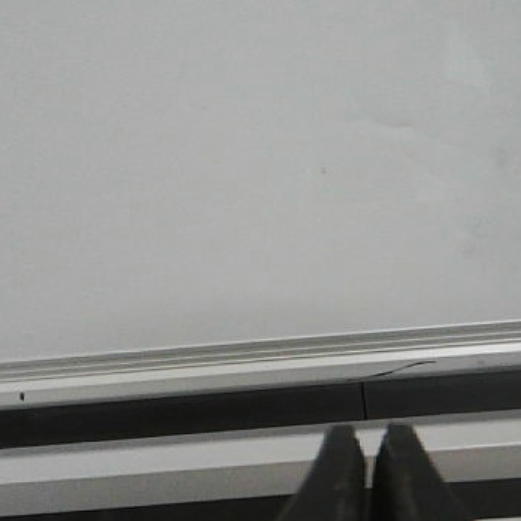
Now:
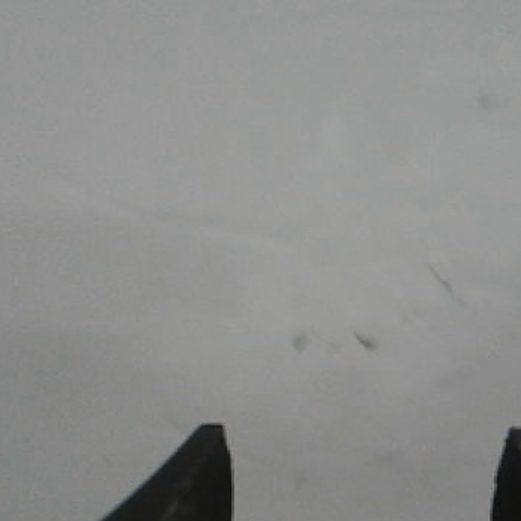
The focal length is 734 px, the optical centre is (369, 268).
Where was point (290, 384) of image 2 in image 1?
[463, 32]
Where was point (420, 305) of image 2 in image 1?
out of view
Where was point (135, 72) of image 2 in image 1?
out of view
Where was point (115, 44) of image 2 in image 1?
out of view
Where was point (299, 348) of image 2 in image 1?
out of view
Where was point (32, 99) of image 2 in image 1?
out of view
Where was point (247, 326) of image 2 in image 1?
out of view
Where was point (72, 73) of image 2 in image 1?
out of view
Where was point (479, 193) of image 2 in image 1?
out of view
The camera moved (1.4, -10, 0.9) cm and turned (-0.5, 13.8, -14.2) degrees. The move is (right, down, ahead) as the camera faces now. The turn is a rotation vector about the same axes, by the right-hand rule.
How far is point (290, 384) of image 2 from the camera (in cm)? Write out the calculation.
Same point in image 1: (463, 32)
Lens distortion: small
Without the rotation = (463, 32) rotated by (0.5, -13.8, 14.2) degrees = (343, 36)
Disparity in y = 36 - 384 = -348 px
Pixels from centre = 36 - 268 = -232 px
Depth = (focal length * move down - pixels from centre * move ahead) / disparity = (734 * (-10) - (-232) * 0.9) / (-348) = (-7340 - (-208.8)) / (-348) = -7131.2 / (-348) = 20.5 cm
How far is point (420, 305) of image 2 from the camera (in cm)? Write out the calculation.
Same point in image 1: out of view, so can't triangulate
Estimated depth ≈ 19.3 cm
